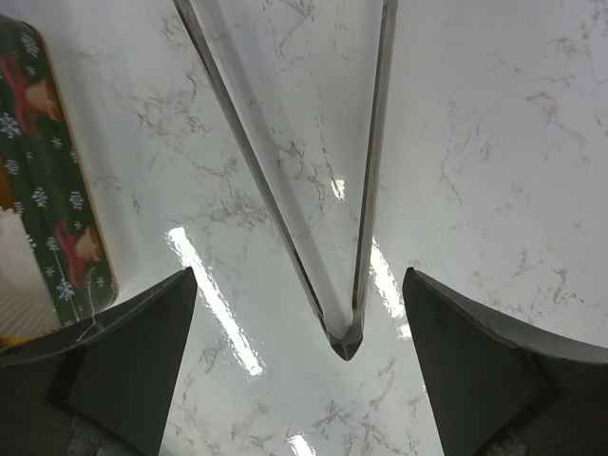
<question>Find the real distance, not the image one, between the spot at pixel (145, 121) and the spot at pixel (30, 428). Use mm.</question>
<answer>183</answer>
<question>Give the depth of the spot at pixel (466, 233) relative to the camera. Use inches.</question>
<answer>9.0</answer>
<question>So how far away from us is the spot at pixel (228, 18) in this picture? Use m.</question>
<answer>0.199</answer>
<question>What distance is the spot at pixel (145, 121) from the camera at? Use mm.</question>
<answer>211</answer>
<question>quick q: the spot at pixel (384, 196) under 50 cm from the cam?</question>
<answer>Yes.</answer>
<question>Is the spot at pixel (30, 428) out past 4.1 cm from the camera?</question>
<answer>Yes.</answer>
